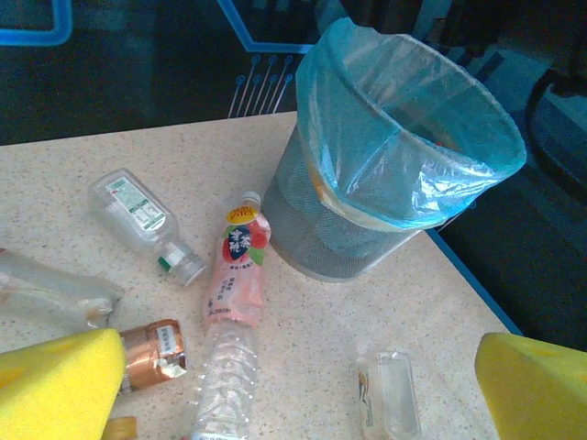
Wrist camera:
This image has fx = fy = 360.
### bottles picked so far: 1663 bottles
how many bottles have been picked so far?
1663 bottles have been picked so far.

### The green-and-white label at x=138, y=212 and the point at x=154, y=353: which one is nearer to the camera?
The point at x=154, y=353.

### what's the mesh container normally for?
Holding trash

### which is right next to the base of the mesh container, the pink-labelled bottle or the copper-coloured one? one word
Pink-labelled

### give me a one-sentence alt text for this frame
Several plastic bottles lie on a speckled surface near a lined mesh bin, with yellow gripper tips at the edges.

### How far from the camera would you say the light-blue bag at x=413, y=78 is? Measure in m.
Roughly 0.508 m.

